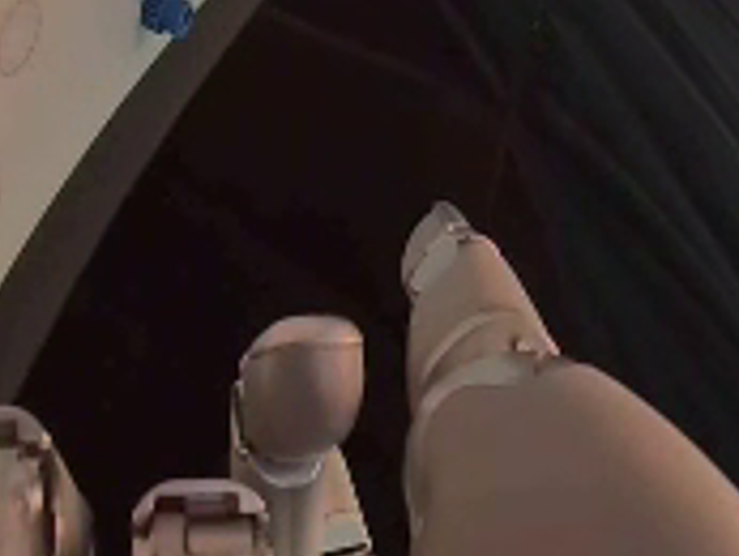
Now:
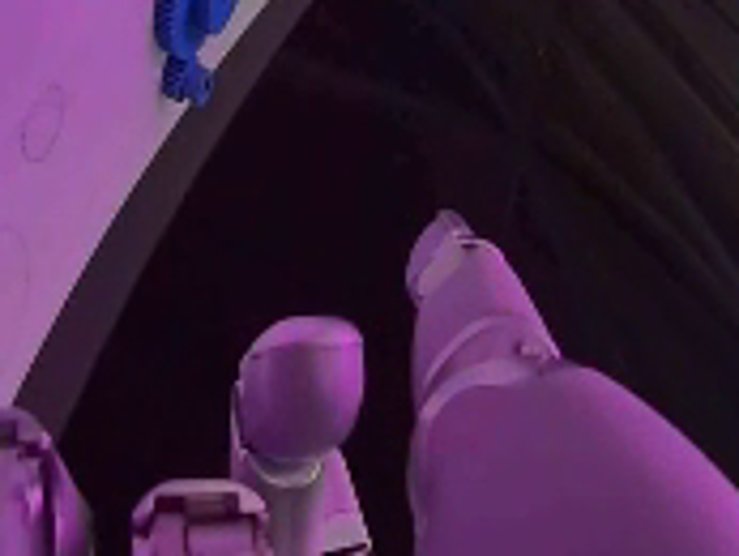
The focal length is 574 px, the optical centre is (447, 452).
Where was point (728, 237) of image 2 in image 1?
[715, 222]
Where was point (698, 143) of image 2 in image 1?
[688, 127]
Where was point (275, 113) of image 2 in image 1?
[262, 68]
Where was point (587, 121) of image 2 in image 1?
[577, 98]
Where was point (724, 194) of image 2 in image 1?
[712, 180]
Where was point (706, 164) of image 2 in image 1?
[696, 149]
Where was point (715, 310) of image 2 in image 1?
[699, 293]
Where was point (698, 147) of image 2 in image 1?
[688, 132]
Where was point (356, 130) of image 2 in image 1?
[343, 90]
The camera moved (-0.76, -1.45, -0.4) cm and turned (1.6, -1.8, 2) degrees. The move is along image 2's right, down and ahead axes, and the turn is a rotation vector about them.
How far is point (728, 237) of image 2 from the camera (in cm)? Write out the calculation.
Same point in image 1: (715, 222)
Lens distortion: too large to triangulate
Estimated depth: about 114.1 cm
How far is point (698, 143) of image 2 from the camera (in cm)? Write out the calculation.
Same point in image 1: (688, 127)
Lens distortion: too large to triangulate
Estimated depth: about 120.1 cm
